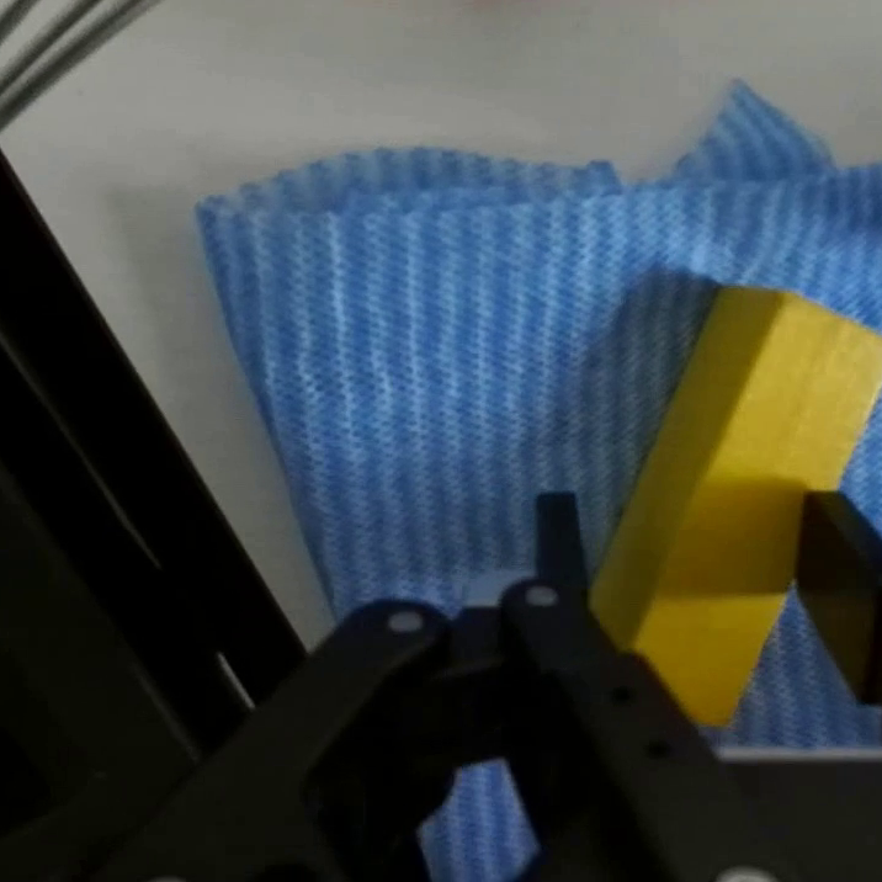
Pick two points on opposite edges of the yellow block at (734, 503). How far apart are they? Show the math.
Actual size ~ 3.3 cm
Opposite edges: (643, 462), (798, 532)
Size in the image = sqrt((798 - 643)**2 + (532 - 462)**2) = 170 px
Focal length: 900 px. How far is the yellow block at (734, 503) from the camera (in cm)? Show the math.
Depth = focal length * actual size / size in the image = 900 * 3.3 / 170 = 17.5 cm
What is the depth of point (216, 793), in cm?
8.8
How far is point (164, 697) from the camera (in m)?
0.154
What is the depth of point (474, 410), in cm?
17.3
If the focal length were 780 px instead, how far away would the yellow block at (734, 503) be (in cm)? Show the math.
Depth = focal length * actual size / size in the image = 780 * 3.3 / 170 = 15.1 cm
